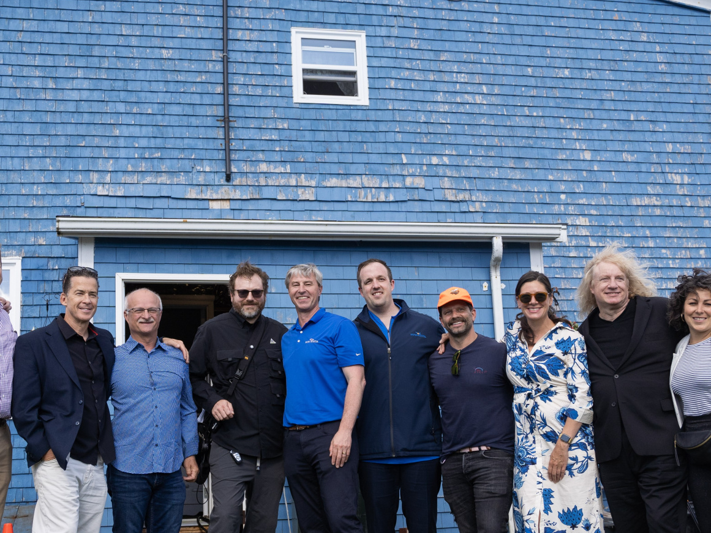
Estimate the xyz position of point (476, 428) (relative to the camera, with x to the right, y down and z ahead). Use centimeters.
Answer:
(61, 82, 428)

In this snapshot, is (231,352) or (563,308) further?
(563,308)

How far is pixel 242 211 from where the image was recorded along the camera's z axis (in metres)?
8.24

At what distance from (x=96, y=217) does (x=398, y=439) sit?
3.98 metres

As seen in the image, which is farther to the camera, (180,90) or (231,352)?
(180,90)

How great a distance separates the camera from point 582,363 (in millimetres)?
4138

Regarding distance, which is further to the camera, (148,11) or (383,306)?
(148,11)

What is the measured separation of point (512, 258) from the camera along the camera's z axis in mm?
7978

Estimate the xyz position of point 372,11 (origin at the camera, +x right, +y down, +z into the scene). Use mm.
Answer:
(169, -2697, 9173)

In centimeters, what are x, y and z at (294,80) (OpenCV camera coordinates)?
(-62, -188, 871)

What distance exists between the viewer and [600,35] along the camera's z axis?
32.0 ft

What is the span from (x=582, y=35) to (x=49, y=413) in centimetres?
777

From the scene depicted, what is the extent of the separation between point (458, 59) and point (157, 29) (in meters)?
3.16

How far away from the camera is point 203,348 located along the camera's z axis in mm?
4414

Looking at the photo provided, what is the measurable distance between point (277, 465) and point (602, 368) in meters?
1.70

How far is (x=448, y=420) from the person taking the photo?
4.38 m

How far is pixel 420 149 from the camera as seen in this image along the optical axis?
29.0 feet

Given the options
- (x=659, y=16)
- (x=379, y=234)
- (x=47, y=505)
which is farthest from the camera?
(x=659, y=16)

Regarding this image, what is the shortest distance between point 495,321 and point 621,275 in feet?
12.2

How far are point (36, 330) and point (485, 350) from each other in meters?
2.23

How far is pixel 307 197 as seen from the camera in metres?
8.40

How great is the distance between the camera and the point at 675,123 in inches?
378

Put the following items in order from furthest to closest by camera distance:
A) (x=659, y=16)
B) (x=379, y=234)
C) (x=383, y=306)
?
(x=659, y=16)
(x=379, y=234)
(x=383, y=306)
